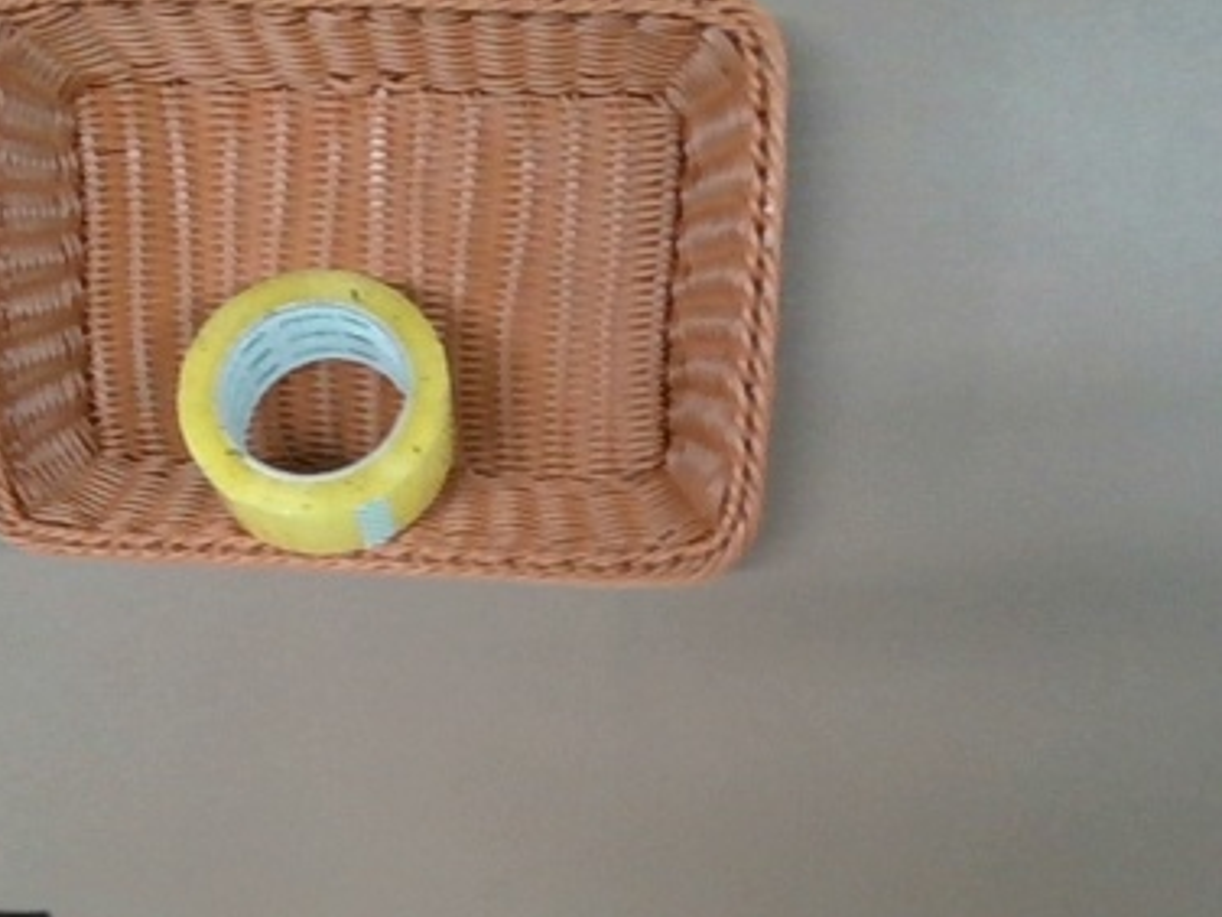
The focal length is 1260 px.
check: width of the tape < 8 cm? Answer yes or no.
no
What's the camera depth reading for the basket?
The camera sees the basket at a depth of 56.8 cm.
